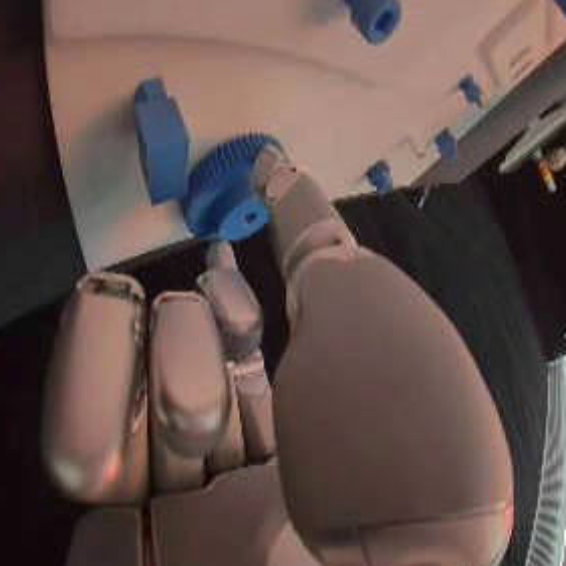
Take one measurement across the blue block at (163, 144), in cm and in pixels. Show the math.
Physical span ≈ 3.2 cm
Edges: (154, 78), (172, 202)
Span in the image = sqrt((172 - 154)^2 + (202 - 78)^2) = 125 px
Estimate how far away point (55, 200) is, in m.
0.081
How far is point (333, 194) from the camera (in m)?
0.229
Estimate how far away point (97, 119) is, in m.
0.065
